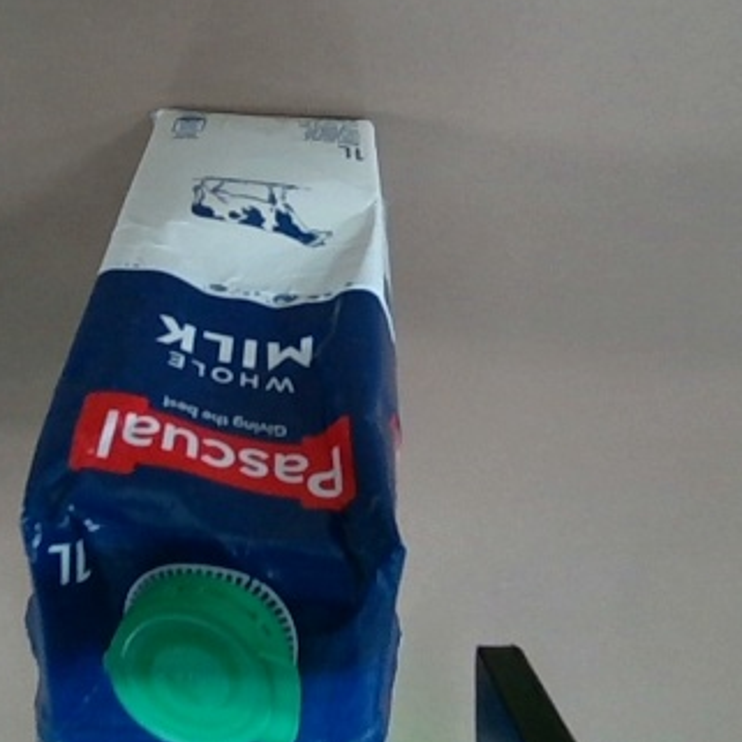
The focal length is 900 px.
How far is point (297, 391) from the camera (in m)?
0.19
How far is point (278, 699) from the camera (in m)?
0.15
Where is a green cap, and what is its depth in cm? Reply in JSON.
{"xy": [202, 657], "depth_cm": 14.9}
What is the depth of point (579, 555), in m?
0.42
